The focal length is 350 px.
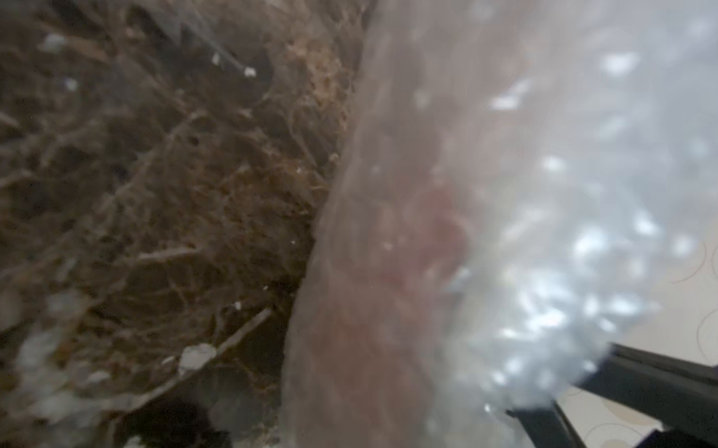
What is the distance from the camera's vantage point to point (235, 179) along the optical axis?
3.57 inches

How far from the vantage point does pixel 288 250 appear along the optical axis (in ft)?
0.35

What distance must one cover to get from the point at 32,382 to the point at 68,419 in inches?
0.43

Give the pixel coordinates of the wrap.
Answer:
[391,319]

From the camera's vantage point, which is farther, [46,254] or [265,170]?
[265,170]

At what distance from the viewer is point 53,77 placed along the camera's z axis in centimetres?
6.2

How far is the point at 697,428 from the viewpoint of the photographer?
0.09 m

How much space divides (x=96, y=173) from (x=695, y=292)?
793mm

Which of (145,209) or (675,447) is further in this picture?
(675,447)

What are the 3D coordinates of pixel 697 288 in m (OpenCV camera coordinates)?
(0.547, 0.100, 0.578)

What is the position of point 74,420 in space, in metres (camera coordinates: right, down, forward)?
(-0.059, 0.038, 0.067)

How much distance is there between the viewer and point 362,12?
0.399 ft

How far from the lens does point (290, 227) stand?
106mm

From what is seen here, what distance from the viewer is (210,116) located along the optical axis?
0.08m

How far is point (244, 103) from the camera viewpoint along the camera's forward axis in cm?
9.1

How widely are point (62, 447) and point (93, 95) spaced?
0.218 feet
